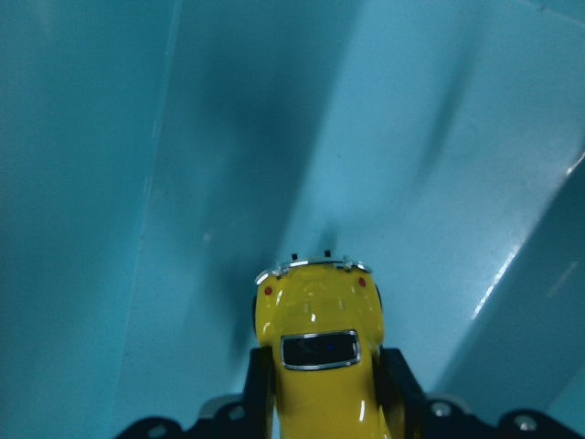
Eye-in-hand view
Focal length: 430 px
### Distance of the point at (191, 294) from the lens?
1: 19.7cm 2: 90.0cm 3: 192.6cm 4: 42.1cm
1

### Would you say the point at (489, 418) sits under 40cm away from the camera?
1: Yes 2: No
1

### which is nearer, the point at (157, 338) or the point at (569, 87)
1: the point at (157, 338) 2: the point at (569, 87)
2

